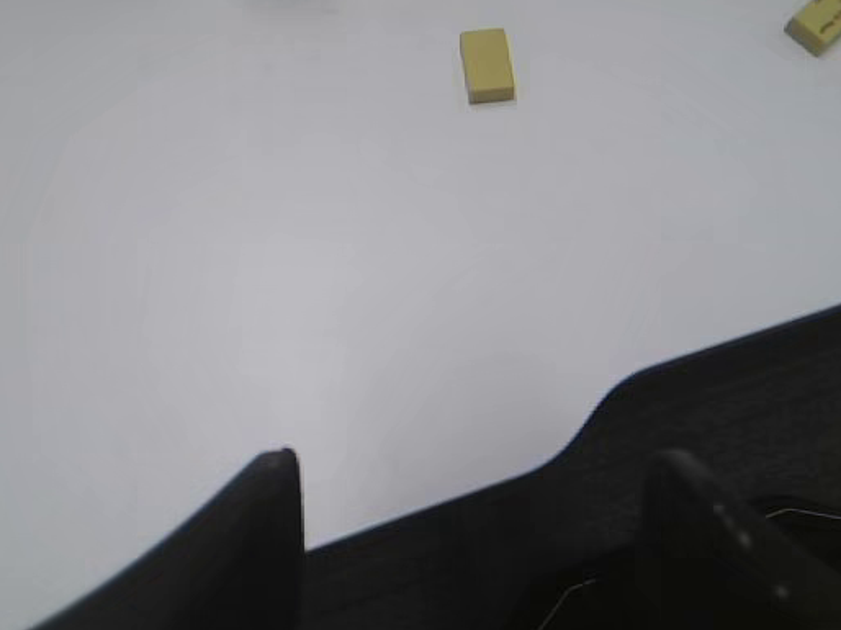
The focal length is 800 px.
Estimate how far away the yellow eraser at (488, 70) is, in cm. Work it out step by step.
Real span ≈ 3.5 cm
Opposite edges: (481, 29), (493, 100)
Span in pixels = √((493 - 481)² + (100 - 29)²) = 72 px
Distance from the camera = focal length · real span / span in pixels = 800 · 3.5 / 72 = 38.9 cm
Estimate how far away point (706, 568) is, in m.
0.093
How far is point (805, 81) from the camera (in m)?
0.385
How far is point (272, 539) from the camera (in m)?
0.103
